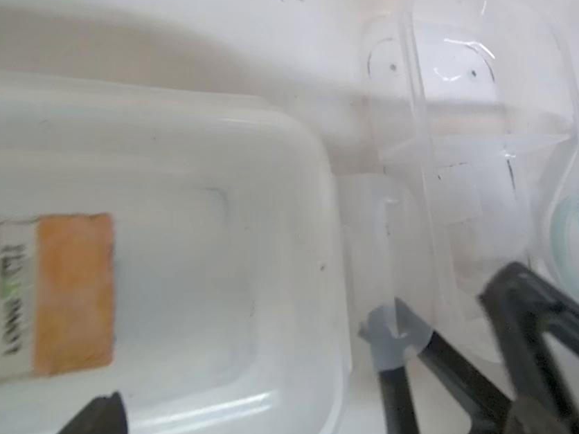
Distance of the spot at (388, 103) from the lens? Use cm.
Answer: Looks like 29.0 cm.
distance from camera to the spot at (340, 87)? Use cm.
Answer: Estimated at 27.5 cm.
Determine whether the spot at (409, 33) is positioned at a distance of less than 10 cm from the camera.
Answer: No
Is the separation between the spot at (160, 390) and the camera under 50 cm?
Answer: Yes
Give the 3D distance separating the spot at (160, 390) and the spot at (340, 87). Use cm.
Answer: roughly 17.9 cm
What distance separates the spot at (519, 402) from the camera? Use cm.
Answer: Close to 9.4 cm.
